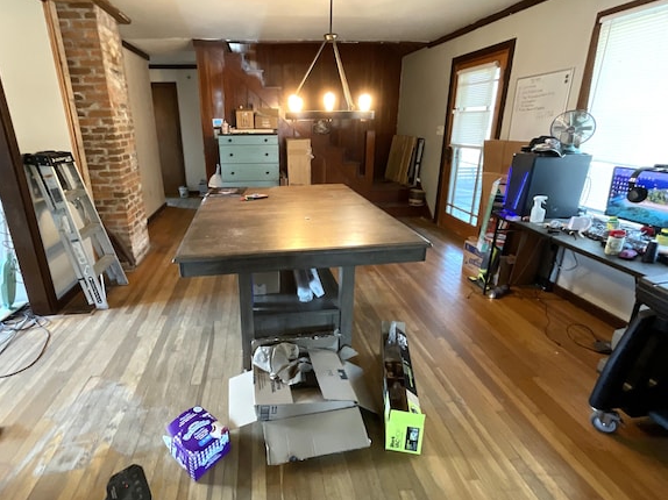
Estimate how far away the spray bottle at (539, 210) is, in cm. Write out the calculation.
Opposite edges: (540, 195), (536, 223)
Actual size ≈ 20.6 cm
Size in the image = √((540 - 536)² + (223 - 195)²) = 28 px
Focal length ≈ 340 px
Distance from the camera = focal length × actual size / size in the image = 340 × 20.6 / 28 = 250.1 cm
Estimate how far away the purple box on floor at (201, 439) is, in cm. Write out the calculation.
Opposite edges: (176, 417), (217, 462)
Actual size ≈ 26.6 cm
Size in the image = √((217 - 176)² + (462 - 417)²) = 61 px
Distance from the camera = focal length × actual size / size in the image = 340 × 26.6 / 61 = 148.3 cm
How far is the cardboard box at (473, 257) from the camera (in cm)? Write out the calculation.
Opposite edges: (472, 240), (471, 279)
Actual size ≈ 36.3 cm
Size in the image = √((472 - 471)² + (279 - 240)²) = 39 px
Distance from the camera = focal length × actual size / size in the image = 340 × 36.3 / 39 = 316.5 cm
